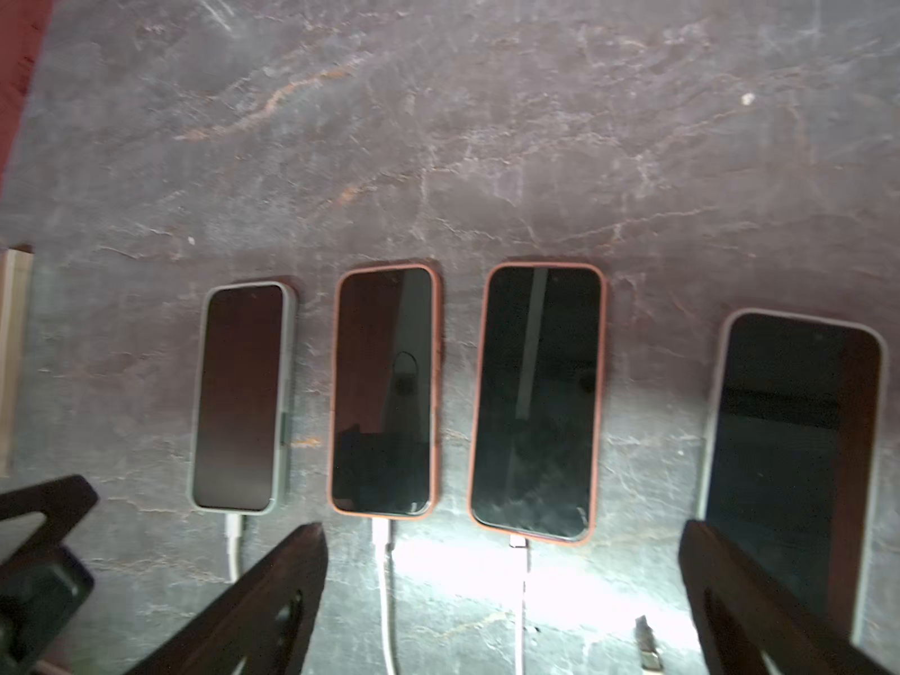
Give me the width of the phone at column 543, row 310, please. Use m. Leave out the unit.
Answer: 0.075
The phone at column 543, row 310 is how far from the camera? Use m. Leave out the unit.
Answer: 0.234
